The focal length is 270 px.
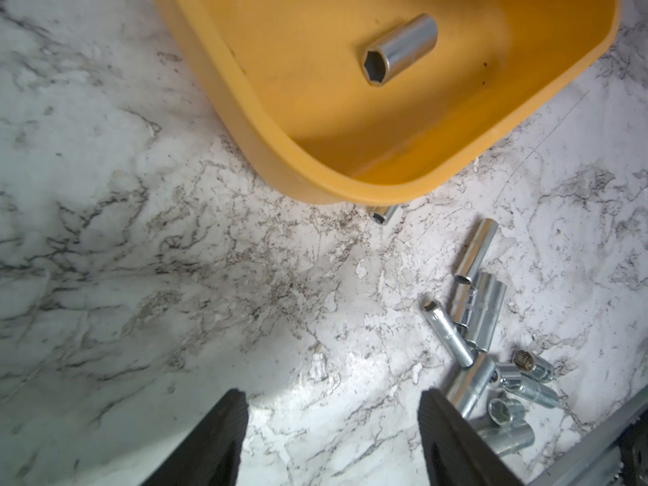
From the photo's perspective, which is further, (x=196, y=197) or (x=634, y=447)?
(x=634, y=447)

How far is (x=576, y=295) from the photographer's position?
0.768 ft

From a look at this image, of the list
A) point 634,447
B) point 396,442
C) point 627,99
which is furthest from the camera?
point 627,99

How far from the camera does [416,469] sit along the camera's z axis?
6.33 inches

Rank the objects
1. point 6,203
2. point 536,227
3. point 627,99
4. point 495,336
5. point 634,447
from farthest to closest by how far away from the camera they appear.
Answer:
1. point 627,99
2. point 634,447
3. point 536,227
4. point 495,336
5. point 6,203

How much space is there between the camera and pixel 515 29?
0.195 meters

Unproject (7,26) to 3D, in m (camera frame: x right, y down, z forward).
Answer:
(-0.114, -0.073, 0.101)

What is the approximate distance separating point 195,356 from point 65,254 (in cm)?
6.1

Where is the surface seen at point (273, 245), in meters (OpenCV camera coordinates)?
(-0.024, 0.001, 0.134)

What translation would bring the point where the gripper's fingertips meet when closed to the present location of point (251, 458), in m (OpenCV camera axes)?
(-0.035, 0.042, 0.031)

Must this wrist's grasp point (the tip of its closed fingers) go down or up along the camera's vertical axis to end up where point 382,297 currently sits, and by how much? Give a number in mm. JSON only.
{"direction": "up", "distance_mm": 22}

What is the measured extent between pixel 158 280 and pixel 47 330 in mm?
38

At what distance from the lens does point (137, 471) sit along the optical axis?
0.355 ft

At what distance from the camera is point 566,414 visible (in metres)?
0.222

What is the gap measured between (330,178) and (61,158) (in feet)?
0.348

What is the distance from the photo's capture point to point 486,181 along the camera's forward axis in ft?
0.639

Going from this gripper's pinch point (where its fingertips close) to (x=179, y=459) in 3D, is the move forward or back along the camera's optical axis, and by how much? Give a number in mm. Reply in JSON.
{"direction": "back", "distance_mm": 32}

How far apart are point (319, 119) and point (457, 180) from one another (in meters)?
0.103

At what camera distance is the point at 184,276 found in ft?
0.388

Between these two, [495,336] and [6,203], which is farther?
[495,336]

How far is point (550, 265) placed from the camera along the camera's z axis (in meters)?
0.221

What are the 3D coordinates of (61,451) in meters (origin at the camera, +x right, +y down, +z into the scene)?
(-0.097, 0.072, 0.100)

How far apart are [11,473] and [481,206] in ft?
0.859

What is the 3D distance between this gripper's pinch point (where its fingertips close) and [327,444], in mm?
65

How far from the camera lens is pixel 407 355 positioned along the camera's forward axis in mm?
162

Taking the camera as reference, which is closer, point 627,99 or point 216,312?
point 216,312
